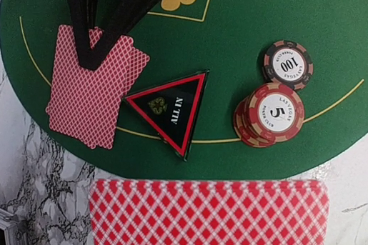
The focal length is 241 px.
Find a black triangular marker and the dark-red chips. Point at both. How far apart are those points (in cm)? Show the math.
Black triangular marker: pixel (171, 107), depth ~ 16.9 cm
Dark-red chips: pixel (274, 112), depth ~ 15.7 cm
Gap in the image plane ~ 7.0 cm
Depth gap = 16.9 - 15.7 = 1.2 cm
Total distance = sqrt(gap in the image plane**2 + depth gap**2) = sqrt(7.0**2 + 1.2**2) = 7.1 cm
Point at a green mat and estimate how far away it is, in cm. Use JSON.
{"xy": [270, 12], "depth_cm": 17.2}
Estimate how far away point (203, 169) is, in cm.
18.2
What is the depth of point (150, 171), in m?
0.18
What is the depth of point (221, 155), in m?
0.18
